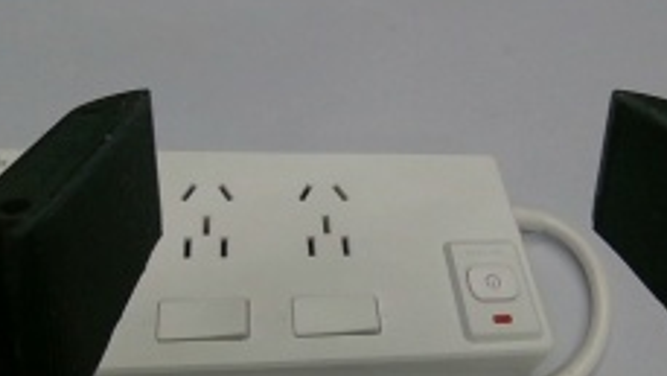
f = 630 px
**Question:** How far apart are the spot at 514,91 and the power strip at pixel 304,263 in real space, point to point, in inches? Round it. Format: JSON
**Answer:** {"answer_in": 6}

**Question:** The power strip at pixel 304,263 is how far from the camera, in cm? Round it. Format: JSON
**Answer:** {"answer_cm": 23}

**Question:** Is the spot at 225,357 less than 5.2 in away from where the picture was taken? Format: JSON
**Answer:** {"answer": false}

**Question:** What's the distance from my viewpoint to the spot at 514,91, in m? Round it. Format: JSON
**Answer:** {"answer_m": 0.33}

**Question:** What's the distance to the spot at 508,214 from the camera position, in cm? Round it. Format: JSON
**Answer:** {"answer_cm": 25}

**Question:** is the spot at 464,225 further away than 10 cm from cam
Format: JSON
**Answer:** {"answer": true}

